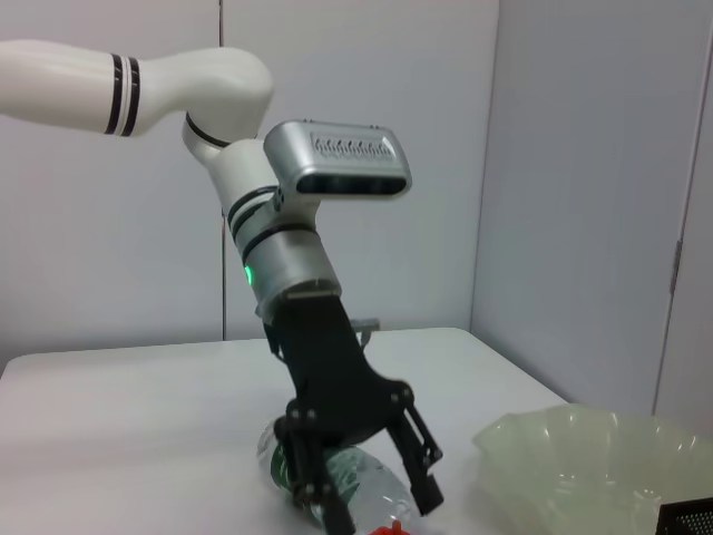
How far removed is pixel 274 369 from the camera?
0.804m

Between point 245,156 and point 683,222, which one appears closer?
point 245,156

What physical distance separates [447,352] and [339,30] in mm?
434

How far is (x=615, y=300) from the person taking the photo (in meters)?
0.679

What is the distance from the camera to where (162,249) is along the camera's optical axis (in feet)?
2.818

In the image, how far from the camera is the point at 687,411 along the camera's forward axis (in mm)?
590

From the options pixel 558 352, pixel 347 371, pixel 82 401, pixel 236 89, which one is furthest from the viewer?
pixel 558 352

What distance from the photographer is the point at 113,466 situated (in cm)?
58.1

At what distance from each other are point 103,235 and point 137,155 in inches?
4.25

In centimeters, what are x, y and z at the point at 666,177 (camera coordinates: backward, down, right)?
(-60.7, -8.2, 27.0)

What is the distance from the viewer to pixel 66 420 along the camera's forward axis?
0.656 m

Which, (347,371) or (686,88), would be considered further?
(686,88)

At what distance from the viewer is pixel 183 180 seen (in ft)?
2.769

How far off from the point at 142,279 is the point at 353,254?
0.916 feet

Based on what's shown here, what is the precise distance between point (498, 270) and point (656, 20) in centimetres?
38.5

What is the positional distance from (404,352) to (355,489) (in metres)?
0.418

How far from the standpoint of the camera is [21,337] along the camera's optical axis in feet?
2.740

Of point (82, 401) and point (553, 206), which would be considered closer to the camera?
point (82, 401)

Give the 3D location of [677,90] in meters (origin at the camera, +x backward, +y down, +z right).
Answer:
(-0.593, -0.155, 0.273)

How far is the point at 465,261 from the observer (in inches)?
38.70

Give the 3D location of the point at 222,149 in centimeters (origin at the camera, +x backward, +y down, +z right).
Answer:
(-49.8, -8.8, -10.4)

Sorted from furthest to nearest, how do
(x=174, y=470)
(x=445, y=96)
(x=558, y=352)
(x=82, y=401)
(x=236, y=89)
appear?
(x=445, y=96), (x=558, y=352), (x=82, y=401), (x=174, y=470), (x=236, y=89)

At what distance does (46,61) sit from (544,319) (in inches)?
23.49
